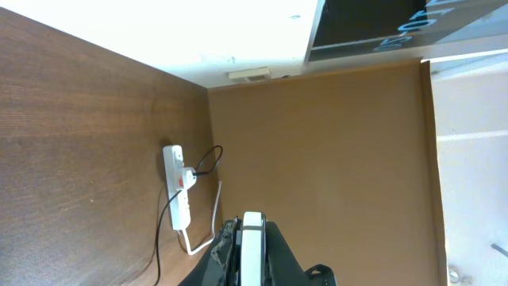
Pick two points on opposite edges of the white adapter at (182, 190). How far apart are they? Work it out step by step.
Physical size ≈ 20.4 cm
Endpoints: (177, 145), (186, 226)
Apparent size = √((186 − 177)² + (226 − 145)²) = 81 px
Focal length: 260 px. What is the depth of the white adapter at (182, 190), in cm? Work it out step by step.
Distance from the camera = focal length × physical size / apparent size = 260 × 20.4 / 81 = 65.5 cm
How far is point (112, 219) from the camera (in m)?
0.426
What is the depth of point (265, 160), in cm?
98.8
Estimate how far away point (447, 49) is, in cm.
86.2
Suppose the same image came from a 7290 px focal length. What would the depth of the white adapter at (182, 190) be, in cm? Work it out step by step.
Distance from the camera = focal length × physical size / apparent size = 7290 × 20.4 / 81 = 1836.0 cm
